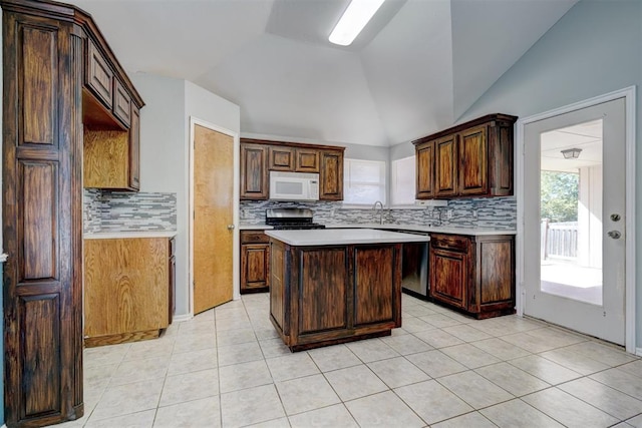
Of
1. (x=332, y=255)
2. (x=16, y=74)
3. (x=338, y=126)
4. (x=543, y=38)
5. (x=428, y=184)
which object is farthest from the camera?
(x=338, y=126)

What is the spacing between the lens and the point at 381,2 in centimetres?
259

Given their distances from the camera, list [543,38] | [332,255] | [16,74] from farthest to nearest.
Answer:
[543,38]
[332,255]
[16,74]

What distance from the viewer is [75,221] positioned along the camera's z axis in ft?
5.49

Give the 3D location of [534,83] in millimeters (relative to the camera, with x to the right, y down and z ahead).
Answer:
(2242, -1372, 3197)

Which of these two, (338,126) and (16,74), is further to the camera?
(338,126)

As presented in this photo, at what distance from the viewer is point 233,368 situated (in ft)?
7.20

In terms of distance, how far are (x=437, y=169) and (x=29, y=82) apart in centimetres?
397

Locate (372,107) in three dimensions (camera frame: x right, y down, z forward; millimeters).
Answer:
(846, -1741, 4977)

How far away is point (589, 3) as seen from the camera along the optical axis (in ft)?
8.89

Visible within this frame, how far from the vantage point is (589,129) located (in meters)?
2.74

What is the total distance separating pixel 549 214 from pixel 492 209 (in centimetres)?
67

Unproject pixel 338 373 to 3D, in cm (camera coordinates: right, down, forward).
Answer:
(12, 111, 212)

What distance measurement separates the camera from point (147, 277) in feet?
8.76

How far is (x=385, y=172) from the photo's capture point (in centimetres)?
576

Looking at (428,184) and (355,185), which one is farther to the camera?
(355,185)

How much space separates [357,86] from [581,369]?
13.4 feet

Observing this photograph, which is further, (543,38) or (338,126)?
(338,126)

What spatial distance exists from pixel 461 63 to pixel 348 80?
1.58m

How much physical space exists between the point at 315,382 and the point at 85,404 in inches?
53.6

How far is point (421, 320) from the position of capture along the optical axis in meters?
3.21

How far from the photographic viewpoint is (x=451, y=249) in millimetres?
3475

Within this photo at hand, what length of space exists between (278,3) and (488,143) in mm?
2651
